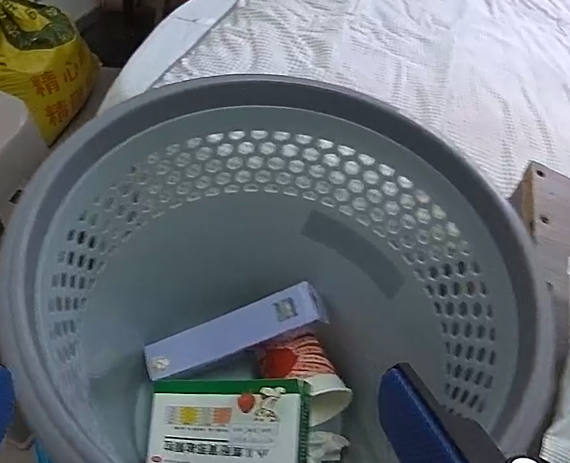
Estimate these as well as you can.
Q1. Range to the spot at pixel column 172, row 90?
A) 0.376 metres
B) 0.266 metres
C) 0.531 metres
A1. B

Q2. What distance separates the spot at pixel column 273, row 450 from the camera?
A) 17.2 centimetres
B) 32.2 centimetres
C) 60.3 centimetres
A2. B

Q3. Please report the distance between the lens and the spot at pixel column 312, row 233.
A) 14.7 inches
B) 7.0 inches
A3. A

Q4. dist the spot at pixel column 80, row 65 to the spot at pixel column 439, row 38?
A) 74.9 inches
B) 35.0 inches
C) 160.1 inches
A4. B

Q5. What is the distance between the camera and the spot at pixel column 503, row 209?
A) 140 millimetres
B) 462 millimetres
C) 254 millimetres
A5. C

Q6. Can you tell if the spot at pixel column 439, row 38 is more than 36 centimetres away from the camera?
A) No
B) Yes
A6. B

